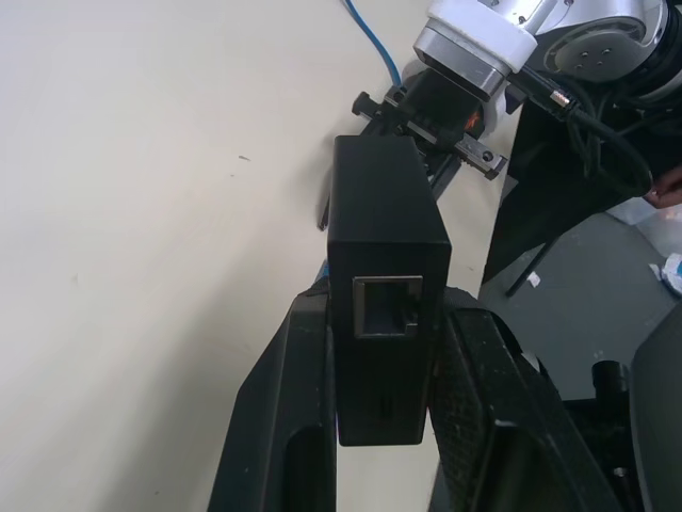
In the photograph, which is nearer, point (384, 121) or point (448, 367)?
point (448, 367)

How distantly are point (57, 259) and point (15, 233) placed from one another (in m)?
0.020

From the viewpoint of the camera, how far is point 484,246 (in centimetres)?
27.9

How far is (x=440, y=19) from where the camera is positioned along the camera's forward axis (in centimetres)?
21.0

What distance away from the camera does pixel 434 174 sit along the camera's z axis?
0.252m

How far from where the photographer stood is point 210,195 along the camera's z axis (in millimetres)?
222

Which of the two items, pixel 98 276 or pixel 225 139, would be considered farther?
pixel 225 139

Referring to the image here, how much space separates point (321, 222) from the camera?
0.241m

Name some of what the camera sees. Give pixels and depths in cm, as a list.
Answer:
- box (385, 223): 7.4 cm

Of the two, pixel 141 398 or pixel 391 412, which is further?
pixel 141 398

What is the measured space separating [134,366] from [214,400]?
0.109 feet

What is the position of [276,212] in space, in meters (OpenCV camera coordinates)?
(-0.036, -0.025, 0.234)

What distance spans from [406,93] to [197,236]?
14.2cm

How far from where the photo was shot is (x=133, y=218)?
19.6cm

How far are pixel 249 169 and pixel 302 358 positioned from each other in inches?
7.70

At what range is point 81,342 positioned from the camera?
15.8 centimetres

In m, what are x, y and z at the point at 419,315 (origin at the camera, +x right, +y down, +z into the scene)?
(0.013, 0.010, 0.074)

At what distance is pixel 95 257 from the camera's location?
178 mm
